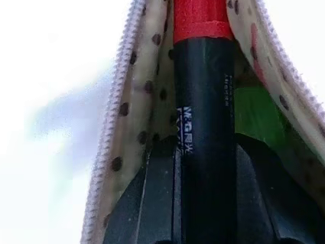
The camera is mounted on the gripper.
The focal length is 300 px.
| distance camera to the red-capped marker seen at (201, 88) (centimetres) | 8.2 |
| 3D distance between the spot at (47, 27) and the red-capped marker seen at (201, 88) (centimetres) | 10.4 |
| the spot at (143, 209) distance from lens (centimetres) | 6.4 |
